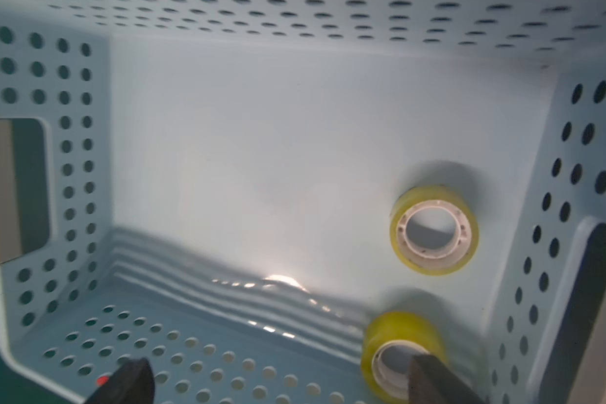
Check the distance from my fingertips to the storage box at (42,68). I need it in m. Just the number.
0.206

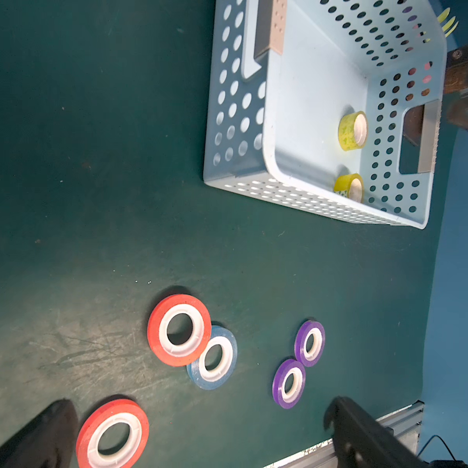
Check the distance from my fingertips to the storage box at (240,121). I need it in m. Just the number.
0.155

